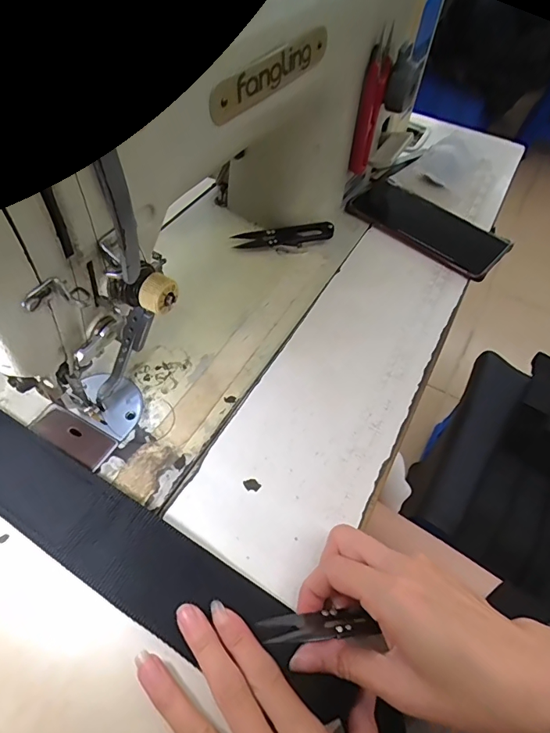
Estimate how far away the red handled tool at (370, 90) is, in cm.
39.0
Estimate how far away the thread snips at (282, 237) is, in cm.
44.5
